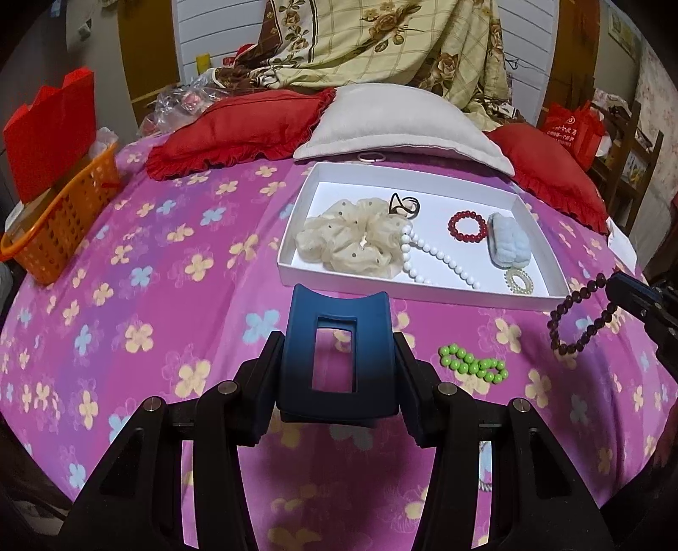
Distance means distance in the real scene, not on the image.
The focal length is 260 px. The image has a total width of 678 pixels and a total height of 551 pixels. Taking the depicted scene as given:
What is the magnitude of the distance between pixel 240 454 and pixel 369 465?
98mm

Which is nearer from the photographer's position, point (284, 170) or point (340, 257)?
point (340, 257)

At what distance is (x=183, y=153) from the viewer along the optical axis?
0.41 meters

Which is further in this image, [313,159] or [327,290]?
[313,159]

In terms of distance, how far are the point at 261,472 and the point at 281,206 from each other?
29.9cm

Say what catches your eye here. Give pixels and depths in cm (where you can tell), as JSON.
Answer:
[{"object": "white box", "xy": [424, 293], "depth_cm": 23.5}, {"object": "small pearl hair tie", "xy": [519, 282]}, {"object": "red bead bracelet", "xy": [466, 227]}, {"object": "cream scrunchie", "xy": [356, 240], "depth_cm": 25.7}, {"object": "pale blue scrunchie", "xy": [509, 244], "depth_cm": 26.2}, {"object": "orange basket", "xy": [64, 221]}]

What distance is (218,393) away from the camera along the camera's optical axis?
7.2 centimetres

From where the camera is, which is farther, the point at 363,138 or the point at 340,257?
the point at 363,138

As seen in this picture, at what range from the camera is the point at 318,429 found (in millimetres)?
175

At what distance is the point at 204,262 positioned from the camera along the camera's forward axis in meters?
0.28

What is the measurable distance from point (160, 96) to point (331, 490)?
3.184 ft

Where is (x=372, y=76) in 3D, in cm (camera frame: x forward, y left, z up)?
(64.9, -11.8, 64.6)

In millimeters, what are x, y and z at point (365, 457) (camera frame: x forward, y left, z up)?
(161, -23, -134)

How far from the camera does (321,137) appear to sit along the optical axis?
1.329 ft

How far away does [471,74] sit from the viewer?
66.2 cm

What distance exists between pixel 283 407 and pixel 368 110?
1.569 feet

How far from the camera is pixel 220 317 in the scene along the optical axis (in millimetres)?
234

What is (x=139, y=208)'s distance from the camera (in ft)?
1.18
